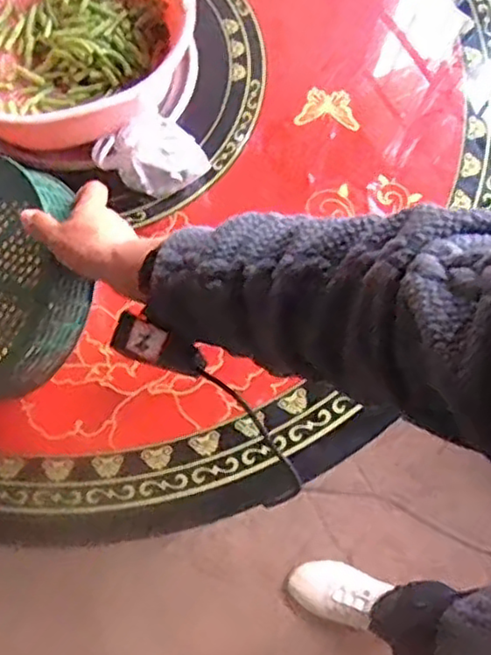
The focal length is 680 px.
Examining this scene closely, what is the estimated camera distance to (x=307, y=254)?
392 millimetres

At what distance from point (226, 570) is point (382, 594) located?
10.60 inches

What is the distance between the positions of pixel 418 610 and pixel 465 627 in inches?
15.06

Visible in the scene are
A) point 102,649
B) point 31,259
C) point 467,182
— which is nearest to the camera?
point 31,259

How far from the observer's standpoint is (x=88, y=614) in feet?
3.906

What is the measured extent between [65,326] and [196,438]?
0.199 m

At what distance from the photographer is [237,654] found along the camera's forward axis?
3.945 feet

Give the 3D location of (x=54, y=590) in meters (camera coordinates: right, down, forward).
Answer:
(-0.338, 0.464, 1.196)

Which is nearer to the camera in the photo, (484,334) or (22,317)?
(484,334)

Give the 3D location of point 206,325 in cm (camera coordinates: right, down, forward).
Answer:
(-2.7, -0.2, 45.9)

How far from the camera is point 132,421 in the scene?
732mm

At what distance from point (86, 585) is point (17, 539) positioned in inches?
22.17

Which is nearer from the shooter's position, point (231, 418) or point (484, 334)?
point (484, 334)

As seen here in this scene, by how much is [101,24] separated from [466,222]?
24.08 inches

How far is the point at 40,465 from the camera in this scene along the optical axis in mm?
702

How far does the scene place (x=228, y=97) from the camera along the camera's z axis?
0.832 metres

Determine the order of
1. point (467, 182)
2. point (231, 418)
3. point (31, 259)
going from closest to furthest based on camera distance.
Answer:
point (31, 259)
point (231, 418)
point (467, 182)

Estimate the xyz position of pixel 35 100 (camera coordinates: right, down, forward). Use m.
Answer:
(-0.253, -0.275, 0.788)

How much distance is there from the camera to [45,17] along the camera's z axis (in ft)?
2.646

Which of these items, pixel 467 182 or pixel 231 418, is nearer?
pixel 231 418

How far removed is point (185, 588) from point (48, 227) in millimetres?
857

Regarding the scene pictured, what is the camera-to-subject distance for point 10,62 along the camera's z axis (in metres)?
0.801

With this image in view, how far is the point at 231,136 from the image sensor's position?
2.686 feet
